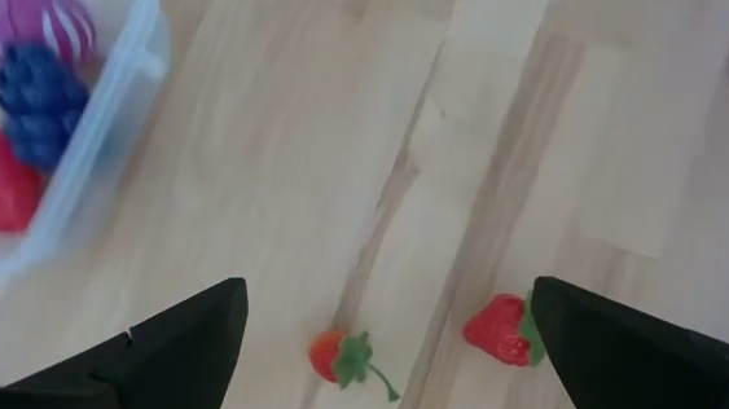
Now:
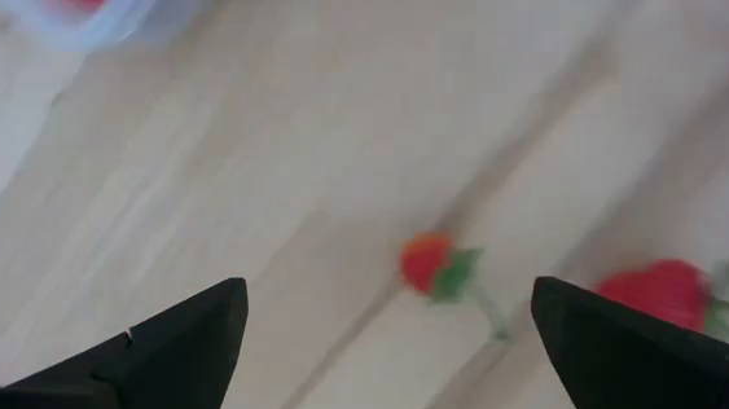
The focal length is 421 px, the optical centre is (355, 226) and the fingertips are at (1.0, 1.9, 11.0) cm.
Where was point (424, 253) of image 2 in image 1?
[325, 347]
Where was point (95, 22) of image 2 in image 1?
[21, 249]
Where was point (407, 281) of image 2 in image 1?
[319, 375]
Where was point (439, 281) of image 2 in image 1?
[342, 368]
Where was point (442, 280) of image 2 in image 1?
[344, 367]
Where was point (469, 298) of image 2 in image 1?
[371, 373]
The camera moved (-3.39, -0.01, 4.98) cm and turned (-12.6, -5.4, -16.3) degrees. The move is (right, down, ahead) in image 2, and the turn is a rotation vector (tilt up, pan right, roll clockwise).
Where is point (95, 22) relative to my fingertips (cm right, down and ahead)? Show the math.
Same point in image 1: (21, 249)
Lens distortion: small
With the camera's turn undone = (21, 249) rotated by (12.6, 5.4, 16.3) degrees = (90, 71)
Disparity in y = 71 − 22 = 49 px
Pixels from centre = 71 − 226 = -155 px
Depth = (focal length × move down − pixels from centre × move ahead) / disparity = (421 × (-0.01) − (-155) × 4.98) / 49 = (-4.21 − (-771.9)) / 49 = 767.69 / 49 = 15.7 cm
Right of the camera ≈ -9.9 cm
Down from the camera ≈ -7.7 cm
Offset = (right, down, depth) − fingertips = (-9.9, -7.7, 15.7) − (1.0, 1.9, 11.0) = (-10.9, -9.6, 4.7) cm
Between the fingers? no
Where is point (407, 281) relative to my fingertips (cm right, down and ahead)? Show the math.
Same point in image 1: (319, 375)
Lens distortion: small
With the camera's turn undone = (319, 375) rotated by (12.6, 5.4, 16.3) degrees = (334, 268)
Disparity in x = 334 − 407 = -73 px
Pixels from centre = 334 − 355 = -21 px
Depth = (focal length × move right − pixels from centre × move ahead) / disparity = (421 × (-3.39) − (-21) × 4.98) / (-73) = (-1427.19 − (-104.58)) / (-73) = -1322.61 / (-73) = 18.1 cm
Right of the camera = (x − centre x) × depth / focal length = (407 − 355) × 18.1 / 421 = 2.2 cm
Down from the camera = (y − centre y) × depth / focal length = (281 − 226) × 18.1 / 421 = 2.4 cm
Offset = (right, down, depth) − fingertips = (2.2, 2.4, 18.1) − (1.0, 1.9, 11.0) = (1.2, 0.5, 7.1) cm
Between the fingers? no
